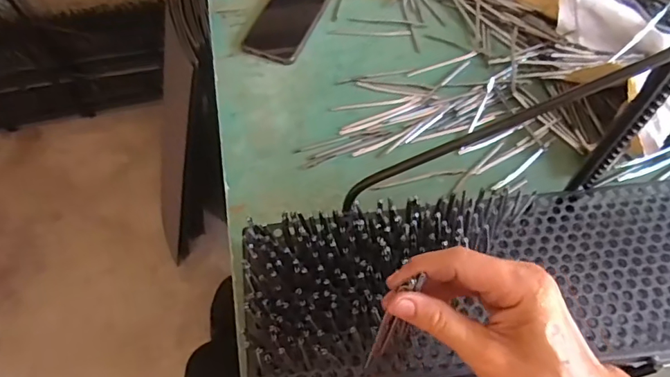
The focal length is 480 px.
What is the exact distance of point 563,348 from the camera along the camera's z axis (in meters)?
0.250

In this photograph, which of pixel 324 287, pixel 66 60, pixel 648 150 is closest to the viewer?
pixel 324 287

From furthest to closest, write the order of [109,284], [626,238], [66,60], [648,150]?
[66,60], [109,284], [648,150], [626,238]

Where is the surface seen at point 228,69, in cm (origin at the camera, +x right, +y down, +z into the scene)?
(-13.6, -15.1, 60.4)

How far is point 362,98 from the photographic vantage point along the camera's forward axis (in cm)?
58.0

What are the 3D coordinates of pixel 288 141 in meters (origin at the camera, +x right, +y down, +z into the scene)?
(-0.055, -0.055, 0.555)

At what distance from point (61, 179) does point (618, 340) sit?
4.100 ft

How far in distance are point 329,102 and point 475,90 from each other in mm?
177

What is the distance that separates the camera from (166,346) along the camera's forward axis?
104.6cm

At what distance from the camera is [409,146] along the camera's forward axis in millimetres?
545

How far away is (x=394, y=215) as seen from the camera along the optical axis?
1.237 ft

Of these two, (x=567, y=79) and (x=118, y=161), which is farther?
(x=118, y=161)

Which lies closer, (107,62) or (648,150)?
(648,150)

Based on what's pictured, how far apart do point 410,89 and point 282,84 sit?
15.8cm

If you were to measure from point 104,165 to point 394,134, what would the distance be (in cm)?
95.9

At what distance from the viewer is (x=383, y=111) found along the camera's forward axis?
0.572 meters

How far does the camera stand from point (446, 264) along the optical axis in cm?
26.5

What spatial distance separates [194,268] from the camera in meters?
1.124

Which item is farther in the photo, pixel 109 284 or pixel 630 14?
pixel 109 284

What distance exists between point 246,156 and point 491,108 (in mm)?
293

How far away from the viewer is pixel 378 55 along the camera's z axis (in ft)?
2.016

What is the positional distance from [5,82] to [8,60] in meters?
0.066

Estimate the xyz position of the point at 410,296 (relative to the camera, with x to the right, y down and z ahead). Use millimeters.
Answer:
(42, 61, 272)
